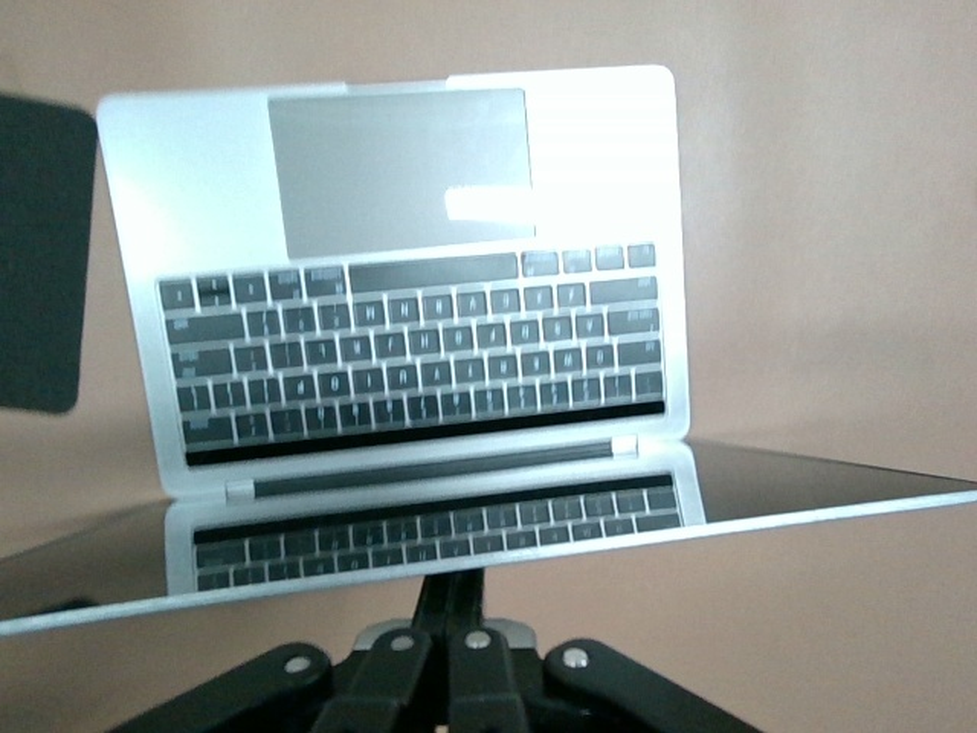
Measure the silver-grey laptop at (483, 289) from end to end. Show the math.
Real size ≈ 30.3 cm
Edges: (131, 309), (681, 279)
Size in pixels = √((681 − 131)² + (309 − 279)²) = 551 px
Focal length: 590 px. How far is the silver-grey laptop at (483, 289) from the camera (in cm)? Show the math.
Distance from the camera = focal length × real size ÷ size in pixels = 590 × 30.3 ÷ 551 = 32.4 cm
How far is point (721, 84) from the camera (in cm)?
33.7
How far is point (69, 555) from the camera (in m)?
0.283
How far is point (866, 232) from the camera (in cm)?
35.8
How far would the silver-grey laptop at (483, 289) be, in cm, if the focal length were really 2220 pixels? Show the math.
Distance from the camera = focal length × real size ÷ size in pixels = 2220 × 30.3 ÷ 551 = 122.1 cm
